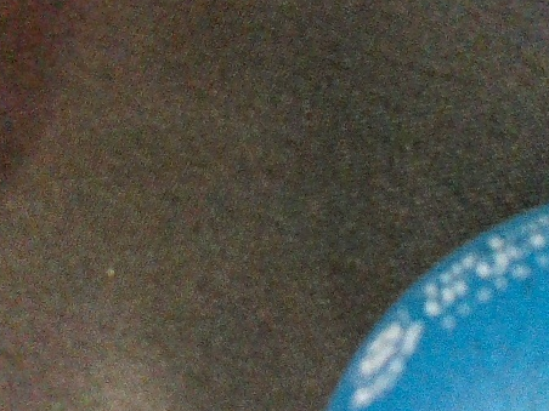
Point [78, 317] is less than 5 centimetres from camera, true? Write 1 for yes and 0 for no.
0

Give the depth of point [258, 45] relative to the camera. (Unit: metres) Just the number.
0.092

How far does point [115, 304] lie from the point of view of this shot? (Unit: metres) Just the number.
0.092

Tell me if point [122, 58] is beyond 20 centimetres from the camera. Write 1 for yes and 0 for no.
0

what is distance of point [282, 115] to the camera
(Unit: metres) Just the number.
0.091

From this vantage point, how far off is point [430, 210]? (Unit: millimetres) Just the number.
89

